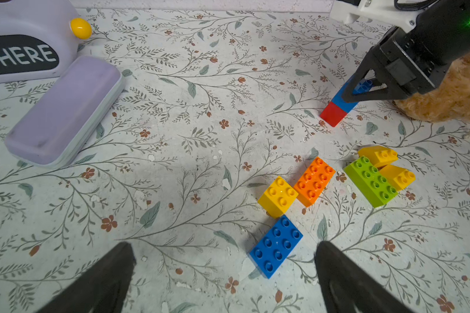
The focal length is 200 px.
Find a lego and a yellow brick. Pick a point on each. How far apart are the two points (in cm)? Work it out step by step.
Lego: pixel (278, 242), depth ≈ 22.7 cm
Yellow brick: pixel (278, 196), depth ≈ 23.6 cm
Difference in the image plane ≈ 4.8 cm
Depth difference = 23.6 - 22.7 = 0.9 cm
Total distance = √(difference in the image plane² + depth difference²) = √(4.8² + 0.9²) = 4.9 cm
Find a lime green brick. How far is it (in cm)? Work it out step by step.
Pixel: (363, 173)
Edge pixels: (360, 190), (379, 173)
Apparent span = √((379 - 360)² + (190 - 173)²) = 25 px
Actual span ≈ 3.5 cm
Distance from the camera = focal length × actual span / apparent span = 200 × 3.5 / 25 = 28.0 cm
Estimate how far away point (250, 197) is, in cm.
26.8
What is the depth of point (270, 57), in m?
0.410
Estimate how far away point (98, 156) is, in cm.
27.9
